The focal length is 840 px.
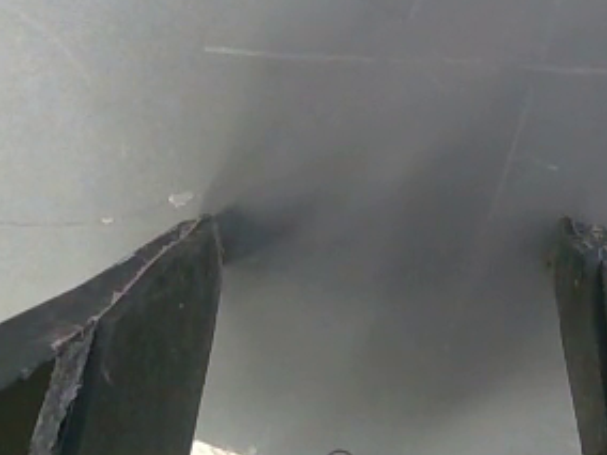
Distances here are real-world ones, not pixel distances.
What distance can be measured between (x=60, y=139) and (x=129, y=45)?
0.071 feet

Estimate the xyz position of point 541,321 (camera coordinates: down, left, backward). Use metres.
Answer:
(0.018, -0.045, -0.155)

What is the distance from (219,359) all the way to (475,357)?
49 millimetres

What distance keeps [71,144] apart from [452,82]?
0.069 m

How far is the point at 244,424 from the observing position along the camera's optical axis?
16.9cm

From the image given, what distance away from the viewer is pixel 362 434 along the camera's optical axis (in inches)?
6.56

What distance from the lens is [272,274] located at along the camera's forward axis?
0.520 ft

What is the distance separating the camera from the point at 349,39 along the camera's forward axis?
0.143 m

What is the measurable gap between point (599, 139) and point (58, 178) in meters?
0.098

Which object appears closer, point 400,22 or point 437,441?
point 400,22

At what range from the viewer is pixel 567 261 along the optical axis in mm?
146

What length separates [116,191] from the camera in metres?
0.157

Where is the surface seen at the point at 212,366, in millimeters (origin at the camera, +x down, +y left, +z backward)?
(26, 17, -166)

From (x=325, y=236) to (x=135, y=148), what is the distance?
0.038 metres

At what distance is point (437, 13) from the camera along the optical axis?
14.0 centimetres

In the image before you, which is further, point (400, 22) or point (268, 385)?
point (268, 385)

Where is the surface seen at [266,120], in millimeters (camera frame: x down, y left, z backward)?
(-19, 6, -149)

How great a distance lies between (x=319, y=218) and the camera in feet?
0.505

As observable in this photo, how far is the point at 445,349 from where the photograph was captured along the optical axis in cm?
15.9

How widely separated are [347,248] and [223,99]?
0.035 meters
